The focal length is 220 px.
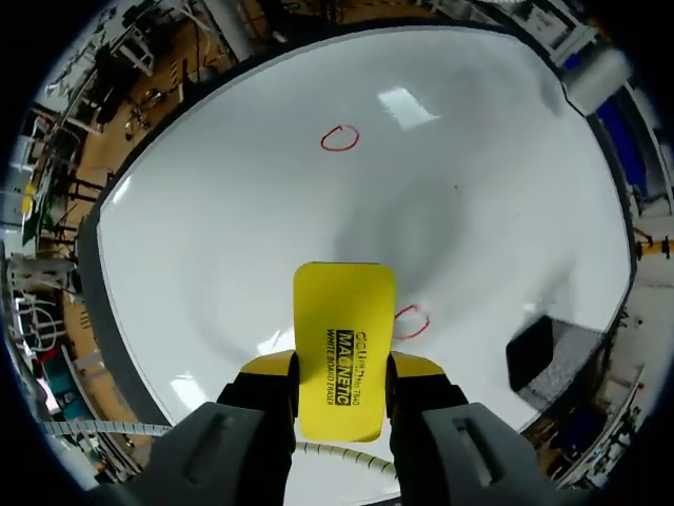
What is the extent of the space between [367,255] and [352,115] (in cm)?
12.8

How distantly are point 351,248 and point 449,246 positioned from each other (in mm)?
81

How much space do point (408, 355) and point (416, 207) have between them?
0.119 m

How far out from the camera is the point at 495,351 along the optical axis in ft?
0.539

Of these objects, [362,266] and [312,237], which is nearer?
[362,266]

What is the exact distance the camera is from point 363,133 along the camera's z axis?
172mm

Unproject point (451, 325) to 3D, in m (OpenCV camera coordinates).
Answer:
(0.093, 0.057, 0.167)

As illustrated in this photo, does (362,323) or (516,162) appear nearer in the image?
(362,323)

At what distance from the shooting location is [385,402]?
0.089m

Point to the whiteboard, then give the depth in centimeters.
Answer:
[212, 231], 17.7 centimeters

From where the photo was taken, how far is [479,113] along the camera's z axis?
16.6 centimetres

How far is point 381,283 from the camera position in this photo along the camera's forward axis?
9.7 centimetres

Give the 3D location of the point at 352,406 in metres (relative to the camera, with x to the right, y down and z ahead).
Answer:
(0.005, 0.072, 0.091)

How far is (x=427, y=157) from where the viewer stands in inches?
6.66

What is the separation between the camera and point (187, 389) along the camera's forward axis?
17.8cm

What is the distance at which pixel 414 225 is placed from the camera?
0.169 m

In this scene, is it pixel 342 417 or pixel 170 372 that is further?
pixel 170 372

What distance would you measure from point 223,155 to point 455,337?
0.896 feet
